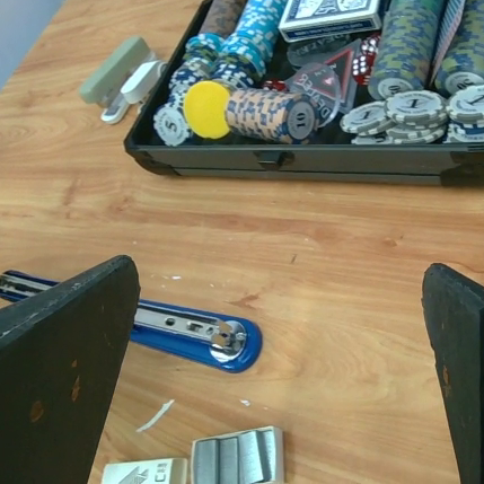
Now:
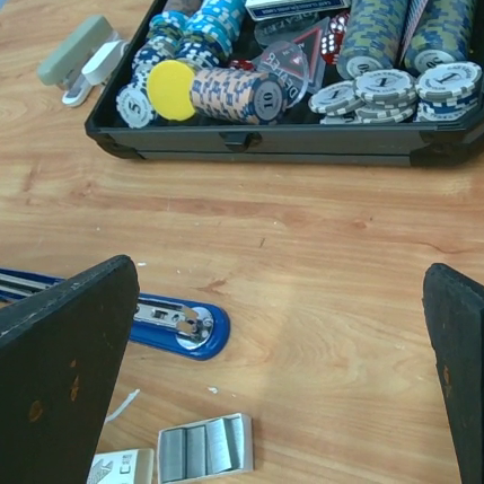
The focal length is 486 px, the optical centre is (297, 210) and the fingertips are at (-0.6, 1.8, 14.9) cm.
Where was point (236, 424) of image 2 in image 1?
[268, 437]
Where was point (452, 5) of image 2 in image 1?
[483, 28]
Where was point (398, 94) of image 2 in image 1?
[429, 115]
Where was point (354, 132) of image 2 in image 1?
[385, 152]
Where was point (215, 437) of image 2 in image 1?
[247, 449]
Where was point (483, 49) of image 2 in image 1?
out of view
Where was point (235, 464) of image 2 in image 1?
[266, 476]
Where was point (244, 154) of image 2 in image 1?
[276, 171]
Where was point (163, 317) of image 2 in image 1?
[197, 330]
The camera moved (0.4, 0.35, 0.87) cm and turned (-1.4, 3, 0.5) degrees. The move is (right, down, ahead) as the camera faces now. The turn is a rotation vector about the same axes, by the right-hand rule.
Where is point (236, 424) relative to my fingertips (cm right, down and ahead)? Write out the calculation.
Match in image 1: (268, 437)
Lens distortion: small
With the camera's turn undone = (268, 437) rotated by (1.4, -3, -0.5) degrees = (245, 424)
Disparity in x = 245 - 236 = 9 px, too small to triangulate
Estimated depth ≈ 27.7 cm
Right of the camera = (x - centre x) × depth / focal length = (236 - 297) × 27.7 / 486 = -3.5 cm
Down from the camera = (y - centre y) × depth / focal length = (424 - 210) × 27.7 / 486 = 12.2 cm
Offset = (right, down, depth) - fingertips = (-3.5, 12.2, 27.7) - (-0.6, 1.8, 14.9) = (-2.9, 10.4, 12.8) cm
Between the fingers? no
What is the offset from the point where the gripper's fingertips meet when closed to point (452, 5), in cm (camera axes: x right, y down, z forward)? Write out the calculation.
Match in image 1: (483, 28)
Lens distortion: small
With the camera's turn undone = (483, 28) rotated by (1.4, -3, -0.5) degrees = (454, 16)
Disparity in y = 16 - 5 = 11 px
Pixels from centre = 16 - 210 = -194 px
Depth = (focal length × move down - pixels from centre × move ahead) / disparity = (486 × 0.35 - (-194) × 0.87) / 11 = (170.1 - (-168.78)) / 11 = 338.88 / 11 = 30.8 cm
Right of the camera = (x - centre x) × depth / focal length = (452 - 297) × 30.8 / 486 = 9.8 cm
Down from the camera = (y - centre y) × depth / focal length = (5 - 210) × 30.8 / 486 = -13.0 cm
Offset = (right, down, depth) - fingertips = (9.8, -13.0, 30.8) - (-0.6, 1.8, 14.9) = (10.4, -14.8, 15.9) cm
Between the fingers? no
